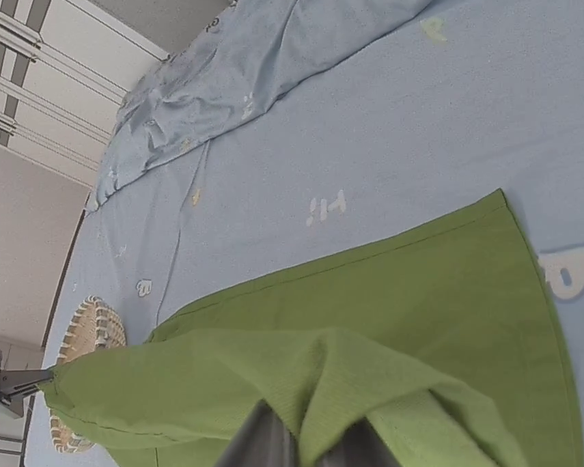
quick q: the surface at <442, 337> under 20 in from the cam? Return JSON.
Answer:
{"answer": true}
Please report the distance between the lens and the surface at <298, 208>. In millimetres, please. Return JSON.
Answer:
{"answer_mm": 394}
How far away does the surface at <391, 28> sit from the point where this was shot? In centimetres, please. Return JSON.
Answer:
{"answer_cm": 38.5}
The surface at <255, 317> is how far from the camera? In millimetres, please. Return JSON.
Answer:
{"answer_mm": 369}
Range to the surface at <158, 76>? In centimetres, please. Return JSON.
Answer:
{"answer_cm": 101.5}
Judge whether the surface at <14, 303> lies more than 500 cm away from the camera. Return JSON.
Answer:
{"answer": false}
